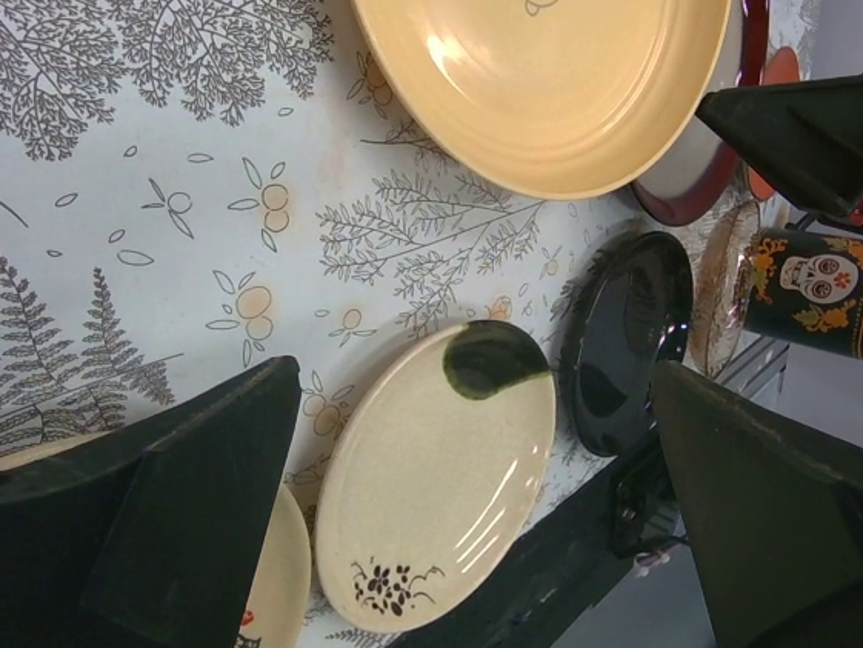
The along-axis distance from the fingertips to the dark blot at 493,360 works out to 3.3 inches.
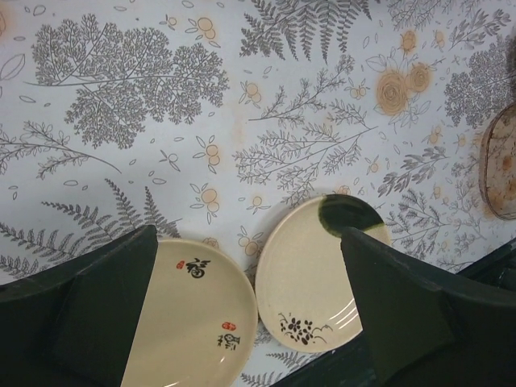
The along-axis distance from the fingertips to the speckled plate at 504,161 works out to 8.3 inches.
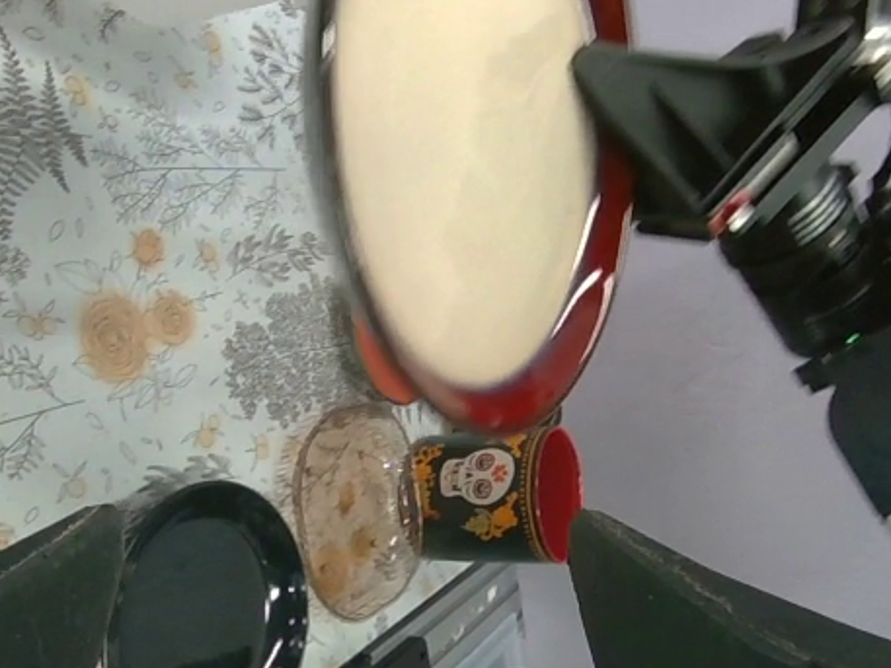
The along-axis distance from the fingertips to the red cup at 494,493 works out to 9.3 inches.
